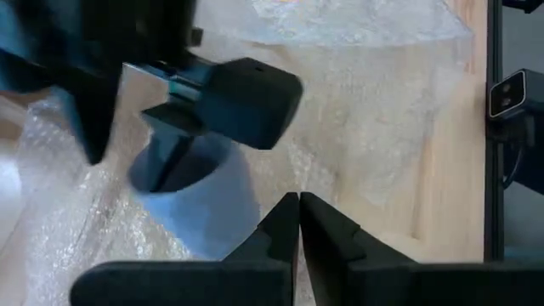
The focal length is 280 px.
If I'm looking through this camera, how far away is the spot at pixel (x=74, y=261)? about 27.3 cm
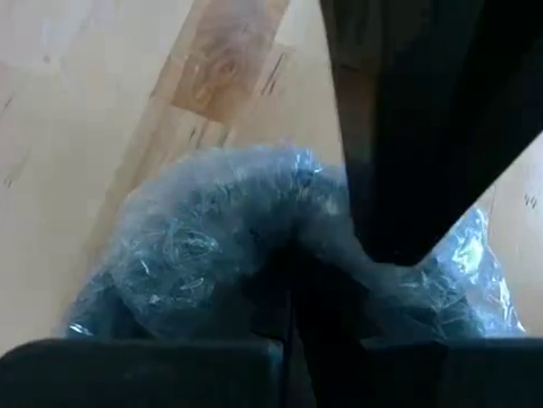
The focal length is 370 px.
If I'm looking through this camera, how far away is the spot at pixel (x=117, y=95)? about 12.6 cm
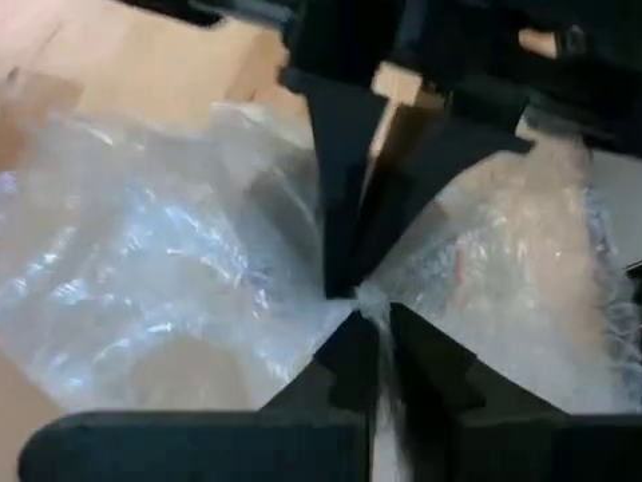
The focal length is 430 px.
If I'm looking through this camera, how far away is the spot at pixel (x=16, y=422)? about 20.5 cm
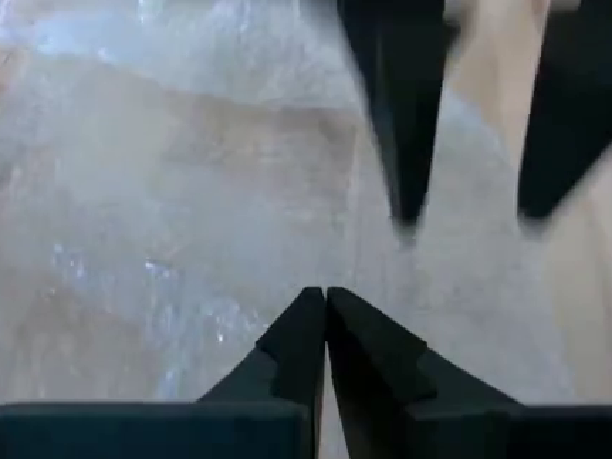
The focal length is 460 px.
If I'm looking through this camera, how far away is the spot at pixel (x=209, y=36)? about 32.6 cm
